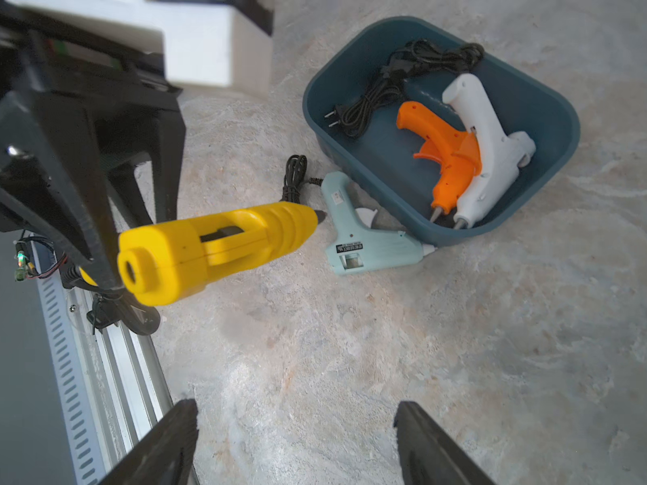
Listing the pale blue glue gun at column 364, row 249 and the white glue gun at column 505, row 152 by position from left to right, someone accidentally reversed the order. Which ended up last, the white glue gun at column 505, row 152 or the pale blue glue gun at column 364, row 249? the pale blue glue gun
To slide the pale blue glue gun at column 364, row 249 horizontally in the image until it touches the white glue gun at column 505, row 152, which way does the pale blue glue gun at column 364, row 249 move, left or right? right
